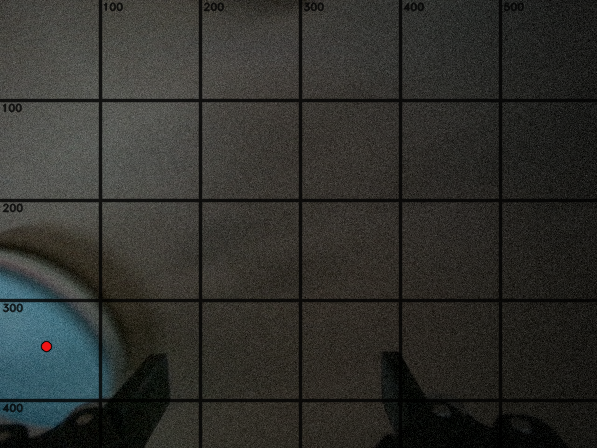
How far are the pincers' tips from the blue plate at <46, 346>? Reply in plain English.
The gap between the jaw tips and the blue plate at <46, 346> is about 11 inches.
